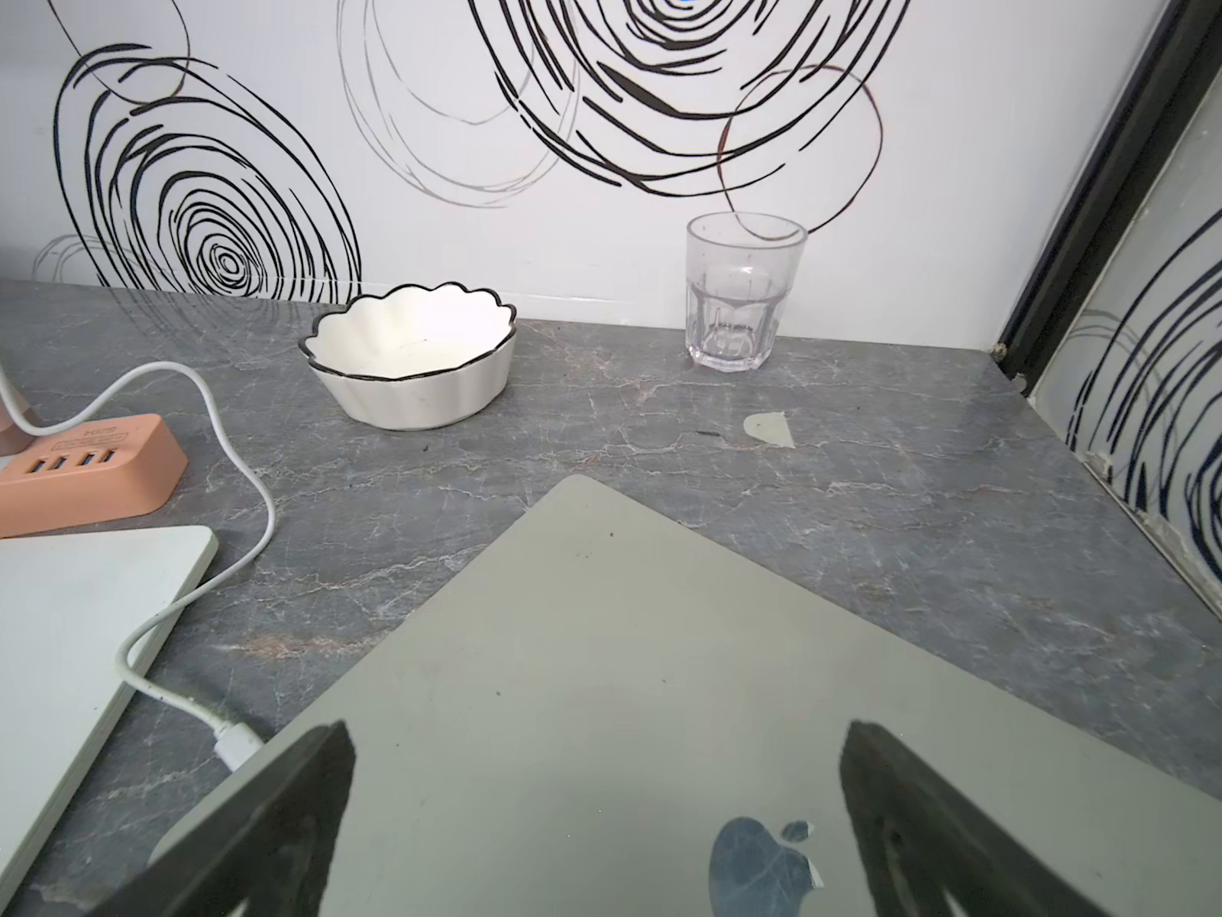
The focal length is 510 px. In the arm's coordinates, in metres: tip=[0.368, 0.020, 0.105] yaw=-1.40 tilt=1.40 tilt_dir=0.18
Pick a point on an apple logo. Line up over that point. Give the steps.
Apple logo: pixel (763, 876)
Going straight down, the gripper lands at: (606, 905)
Error right in the image ≈ 0.046 m
Error up in the image ≈ 0.007 m
Image right, in the arm's axes = (cos(yaw), sin(yaw)) = (cos(-1.40), sin(-1.40)) = (0.170, -0.985)
Image up, in the arm's axes = (-sin(yaw), cos(yaw)) = (0.985, 0.170)
Move = error right * image right + error up * image up = 0.046 * (0.170, -0.985) + 0.007 * (0.985, 0.170) = (0.015, -0.044) m
Target = tip + move = (0.368, 0.020) + (0.015, -0.044) = (0.383, -0.024) m
Length of the move = sqrt(0.015^2 + (-0.044)^2) = 0.046 m
Lined up before moving (within 0.02 m)? 0.046 >= 0.02, so no
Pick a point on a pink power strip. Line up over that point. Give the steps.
Pink power strip: pixel (101, 472)
Going straight down, the gripper lands at: (606, 905)
Error right in the image ≈ -0.255 m
Error up in the image ≈ 0.156 m
Image right, in the arm's axes = (cos(yaw), sin(yaw)) = (cos(-1.40), sin(-1.40)) = (0.170, -0.985)
Image up, in the arm's axes = (-sin(yaw), cos(yaw)) = (0.985, 0.170)
Move = error right * image right + error up * image up = -0.255 * (0.170, -0.985) + 0.156 * (0.985, 0.170) = (0.110, 0.278) m
Target = tip + move = (0.368, 0.020) + (0.110, 0.278) = (0.478, 0.298) m
Length of the move = sqrt(0.110^2 + 0.278^2) = 0.299 m
Lined up before moving (within 0.02 m)? 0.299 >= 0.02, so no
